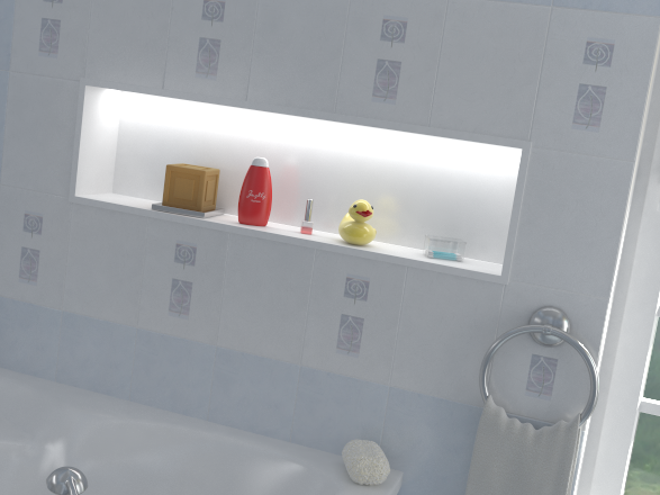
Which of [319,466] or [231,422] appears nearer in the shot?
[319,466]

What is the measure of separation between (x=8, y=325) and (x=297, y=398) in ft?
3.10

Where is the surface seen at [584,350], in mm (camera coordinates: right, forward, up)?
(608, 2382, -246)

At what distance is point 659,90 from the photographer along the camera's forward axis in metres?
2.51

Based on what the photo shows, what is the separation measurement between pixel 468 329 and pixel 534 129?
52 centimetres

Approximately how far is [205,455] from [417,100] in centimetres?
110

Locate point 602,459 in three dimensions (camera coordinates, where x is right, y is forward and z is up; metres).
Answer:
(0.72, 2.62, -0.56)

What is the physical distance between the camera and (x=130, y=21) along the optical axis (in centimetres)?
276

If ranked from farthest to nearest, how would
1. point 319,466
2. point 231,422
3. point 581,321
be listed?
point 231,422
point 319,466
point 581,321

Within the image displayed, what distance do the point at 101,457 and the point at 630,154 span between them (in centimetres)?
157

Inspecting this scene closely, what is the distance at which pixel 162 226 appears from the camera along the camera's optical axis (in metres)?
2.79

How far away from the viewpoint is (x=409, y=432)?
2597 mm

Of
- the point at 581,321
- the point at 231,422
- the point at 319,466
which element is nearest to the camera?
the point at 581,321

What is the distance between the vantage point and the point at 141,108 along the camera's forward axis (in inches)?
118

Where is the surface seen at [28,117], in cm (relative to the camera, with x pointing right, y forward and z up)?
(-88, 290, 38)

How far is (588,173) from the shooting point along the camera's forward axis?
239 cm

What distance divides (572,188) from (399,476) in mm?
857

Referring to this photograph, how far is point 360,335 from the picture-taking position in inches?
103

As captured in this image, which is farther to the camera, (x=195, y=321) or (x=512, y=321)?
(x=195, y=321)

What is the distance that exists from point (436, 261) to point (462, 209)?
204 mm

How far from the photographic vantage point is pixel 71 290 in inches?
115

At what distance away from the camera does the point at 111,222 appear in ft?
9.32

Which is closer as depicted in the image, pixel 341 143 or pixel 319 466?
pixel 319 466
